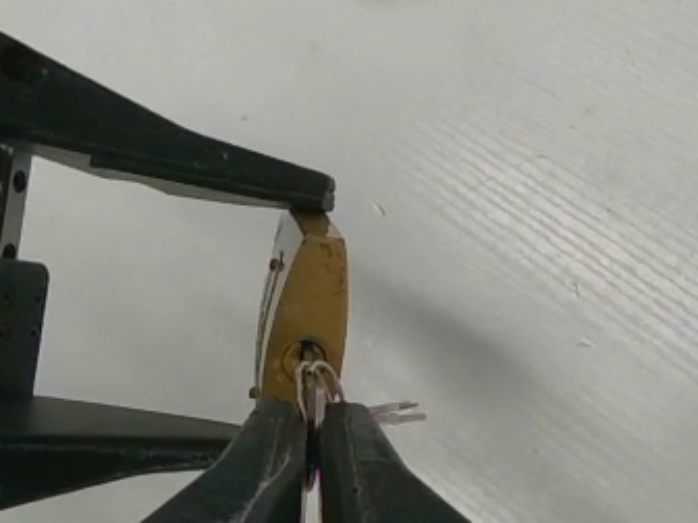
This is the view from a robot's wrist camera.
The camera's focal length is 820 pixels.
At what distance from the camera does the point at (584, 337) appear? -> It's roughly 12.9 in from the lens.
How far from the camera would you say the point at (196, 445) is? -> About 7.4 in.
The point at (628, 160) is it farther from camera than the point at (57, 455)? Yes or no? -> Yes.
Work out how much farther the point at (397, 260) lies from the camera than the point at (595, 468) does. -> I'd say 1.9 in.
